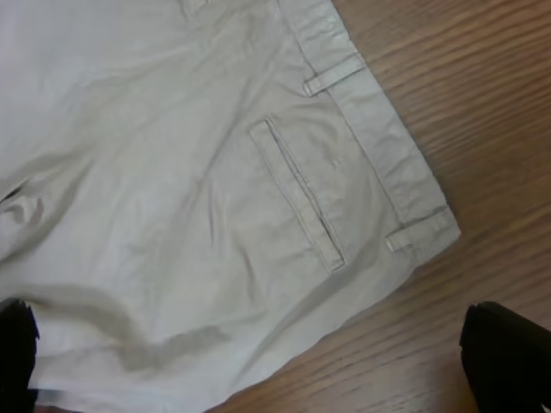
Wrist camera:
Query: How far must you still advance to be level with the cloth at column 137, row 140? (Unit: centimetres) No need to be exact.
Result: 34
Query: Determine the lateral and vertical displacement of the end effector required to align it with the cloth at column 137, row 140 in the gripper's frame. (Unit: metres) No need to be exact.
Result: 0.11 left; 0.10 down
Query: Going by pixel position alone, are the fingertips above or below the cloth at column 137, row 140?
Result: below
